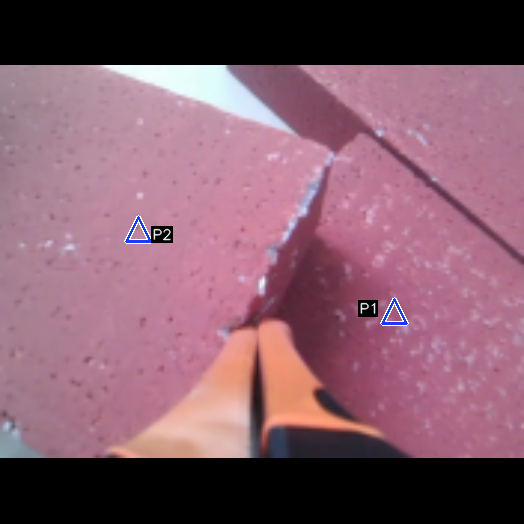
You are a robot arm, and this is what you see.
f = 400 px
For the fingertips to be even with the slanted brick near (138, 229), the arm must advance 23 mm.
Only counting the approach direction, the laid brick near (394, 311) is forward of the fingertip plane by 57 mm.
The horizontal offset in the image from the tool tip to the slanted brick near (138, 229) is 38 mm left.
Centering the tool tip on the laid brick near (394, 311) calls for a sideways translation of 61 mm right.
